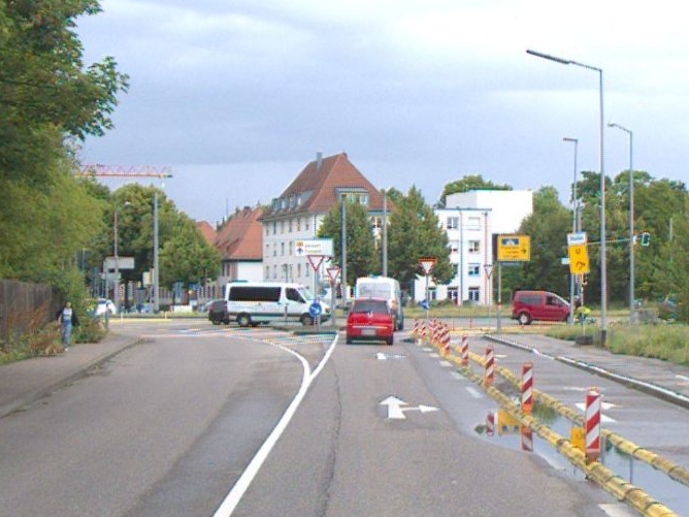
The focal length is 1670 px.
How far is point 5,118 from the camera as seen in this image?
24.2m

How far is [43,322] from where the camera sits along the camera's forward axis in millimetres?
48741

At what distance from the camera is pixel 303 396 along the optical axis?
24.8 meters

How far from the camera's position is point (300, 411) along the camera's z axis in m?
21.7

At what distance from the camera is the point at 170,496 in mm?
12588

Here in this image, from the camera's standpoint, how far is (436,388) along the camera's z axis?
2687cm

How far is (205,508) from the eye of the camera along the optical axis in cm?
1181
